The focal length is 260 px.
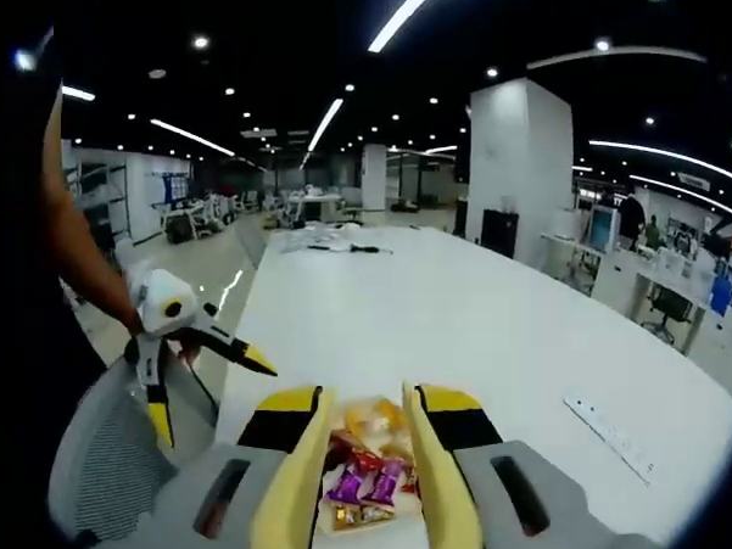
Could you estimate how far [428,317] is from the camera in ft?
2.132

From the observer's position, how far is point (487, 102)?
2480 millimetres

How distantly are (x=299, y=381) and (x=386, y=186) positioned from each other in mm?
6054

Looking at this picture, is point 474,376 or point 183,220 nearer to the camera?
point 474,376

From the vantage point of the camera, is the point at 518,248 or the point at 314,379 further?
the point at 518,248

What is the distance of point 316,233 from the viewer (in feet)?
4.955

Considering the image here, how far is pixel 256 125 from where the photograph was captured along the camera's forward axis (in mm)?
4832

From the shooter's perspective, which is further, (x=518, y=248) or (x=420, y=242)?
(x=518, y=248)

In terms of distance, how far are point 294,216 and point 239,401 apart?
18.239 ft

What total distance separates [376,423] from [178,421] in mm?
298

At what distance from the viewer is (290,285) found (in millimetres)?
825

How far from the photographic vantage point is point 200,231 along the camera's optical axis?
4.981 meters

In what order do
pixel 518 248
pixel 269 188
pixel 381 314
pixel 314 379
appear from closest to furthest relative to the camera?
pixel 314 379
pixel 381 314
pixel 518 248
pixel 269 188

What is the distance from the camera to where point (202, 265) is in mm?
3768

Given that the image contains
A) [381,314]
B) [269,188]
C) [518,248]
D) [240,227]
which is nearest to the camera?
[381,314]

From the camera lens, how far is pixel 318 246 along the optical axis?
49.70 inches

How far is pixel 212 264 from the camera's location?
3838mm

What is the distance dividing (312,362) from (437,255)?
911 mm

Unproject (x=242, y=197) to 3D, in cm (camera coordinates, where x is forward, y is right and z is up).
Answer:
(596.7, -320.4, 199.3)

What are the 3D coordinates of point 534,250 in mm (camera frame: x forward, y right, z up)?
(2459, 1893, 276)

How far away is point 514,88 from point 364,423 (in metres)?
3.329

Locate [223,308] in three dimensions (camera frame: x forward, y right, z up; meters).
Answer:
(2.588, -1.613, -0.385)

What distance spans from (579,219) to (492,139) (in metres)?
1.450
